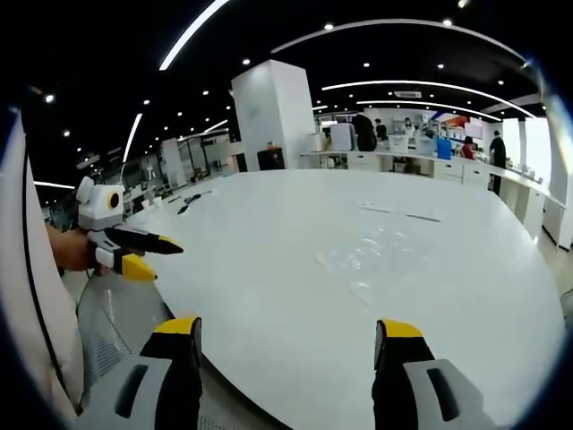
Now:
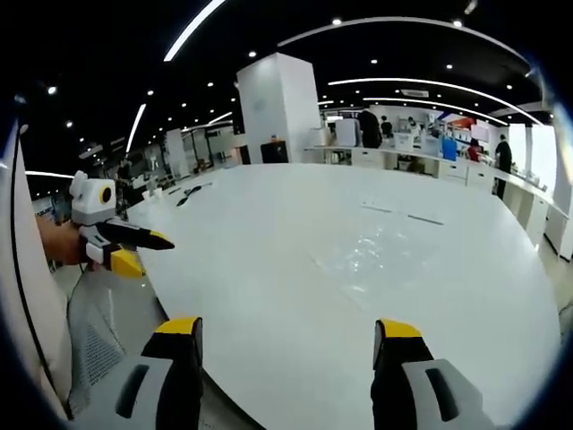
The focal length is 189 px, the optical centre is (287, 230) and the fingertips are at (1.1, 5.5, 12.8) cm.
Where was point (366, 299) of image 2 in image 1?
[370, 294]
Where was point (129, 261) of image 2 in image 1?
[140, 264]
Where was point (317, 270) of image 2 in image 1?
[319, 271]
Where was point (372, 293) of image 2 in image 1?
[375, 290]
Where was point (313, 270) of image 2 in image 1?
[315, 272]
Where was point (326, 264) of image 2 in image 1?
[329, 263]
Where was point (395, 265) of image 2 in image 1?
[395, 263]
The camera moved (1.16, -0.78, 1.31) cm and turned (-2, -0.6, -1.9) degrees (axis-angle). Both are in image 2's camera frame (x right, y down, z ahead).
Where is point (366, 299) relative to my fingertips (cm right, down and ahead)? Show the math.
Match in image 1: (370, 294)
Lens distortion: too large to triangulate
Estimated depth: about 26.0 cm
Right of the camera: about 12.2 cm
Down from the camera: about 10.7 cm
From the fingertips = (right, down, depth) - fingertips = (12.2, 10.7, 26.0) - (1.1, 5.5, 12.8) = (11.1, 5.2, 13.2) cm
Is that point where the fingertips would close? no
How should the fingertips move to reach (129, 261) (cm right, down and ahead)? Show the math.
Match in image 1: (140, 264)
Lens distortion: too large to triangulate
Estimated depth: about 17.4 cm
Right of the camera: about -20.0 cm
Down from the camera: about 3.9 cm
From the fingertips = (right, down, depth) - fingertips = (-20.0, 3.9, 17.4) - (1.1, 5.5, 12.8) = (-21.1, -1.6, 4.6) cm
Is that point where the fingertips would close? no
